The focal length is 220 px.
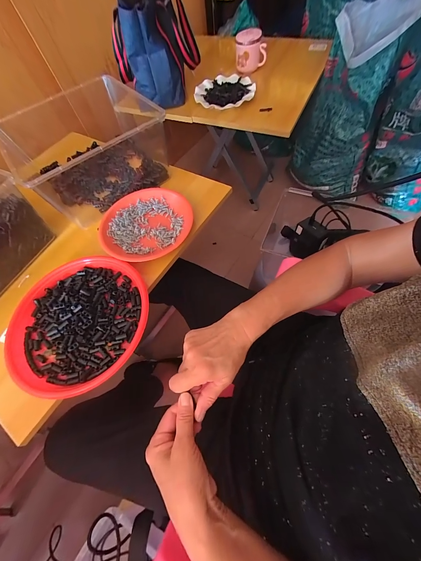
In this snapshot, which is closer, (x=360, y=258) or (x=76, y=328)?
(x=360, y=258)

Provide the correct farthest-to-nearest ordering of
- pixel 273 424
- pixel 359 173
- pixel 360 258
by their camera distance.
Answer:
pixel 359 173
pixel 360 258
pixel 273 424

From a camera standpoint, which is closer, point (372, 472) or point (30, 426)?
point (372, 472)

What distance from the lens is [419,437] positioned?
169 millimetres

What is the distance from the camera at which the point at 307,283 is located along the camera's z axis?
0.332 metres

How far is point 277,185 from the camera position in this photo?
1.111 m

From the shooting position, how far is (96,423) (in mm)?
502

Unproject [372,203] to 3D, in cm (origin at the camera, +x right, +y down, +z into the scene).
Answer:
(72.6, -34.6, 100.8)

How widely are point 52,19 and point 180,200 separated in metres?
0.808

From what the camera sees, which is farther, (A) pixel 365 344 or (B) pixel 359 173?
(B) pixel 359 173

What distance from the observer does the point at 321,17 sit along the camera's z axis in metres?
0.748

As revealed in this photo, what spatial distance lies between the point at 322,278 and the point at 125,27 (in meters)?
0.735

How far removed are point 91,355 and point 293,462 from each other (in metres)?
0.315

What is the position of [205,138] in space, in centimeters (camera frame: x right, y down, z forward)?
(-2.7, -73.7, 116.5)

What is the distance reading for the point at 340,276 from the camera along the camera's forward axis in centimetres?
32.8

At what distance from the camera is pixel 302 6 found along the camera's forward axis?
0.985m

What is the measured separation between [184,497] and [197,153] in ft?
4.517

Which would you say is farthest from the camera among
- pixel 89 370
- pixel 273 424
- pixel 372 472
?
pixel 89 370

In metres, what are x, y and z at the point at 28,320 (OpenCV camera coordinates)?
(-0.329, 0.072, 0.406)

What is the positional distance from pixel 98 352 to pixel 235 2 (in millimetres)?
1281

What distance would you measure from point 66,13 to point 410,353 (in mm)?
1170

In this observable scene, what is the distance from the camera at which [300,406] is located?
257 millimetres

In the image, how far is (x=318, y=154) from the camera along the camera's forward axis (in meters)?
0.864
